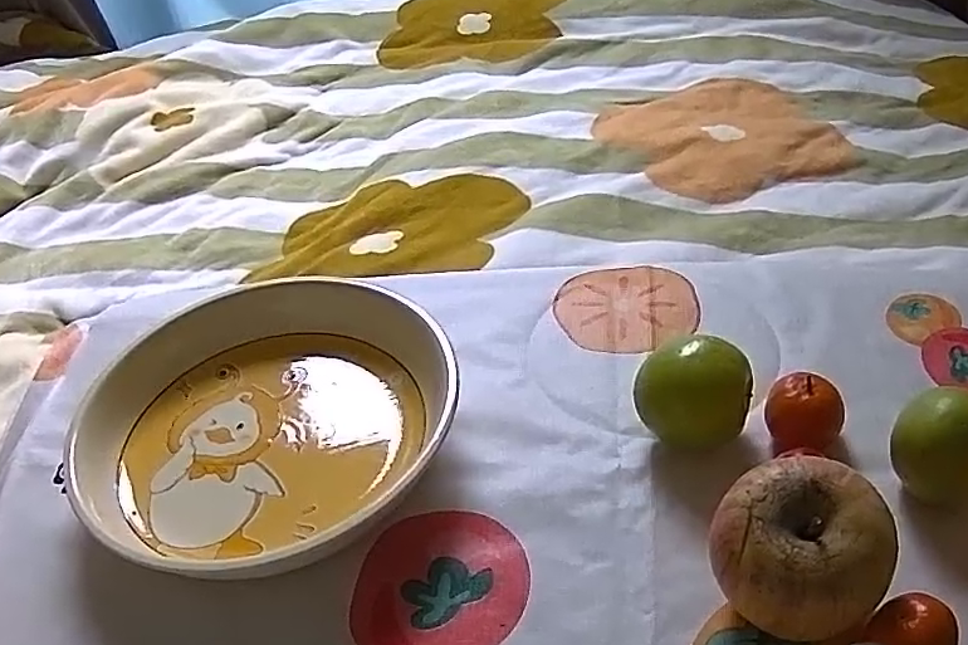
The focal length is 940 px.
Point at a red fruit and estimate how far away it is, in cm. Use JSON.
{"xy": [445, 584], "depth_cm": 39.7}
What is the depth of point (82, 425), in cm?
43.4
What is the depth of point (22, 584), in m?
0.41
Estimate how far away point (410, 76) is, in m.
1.17
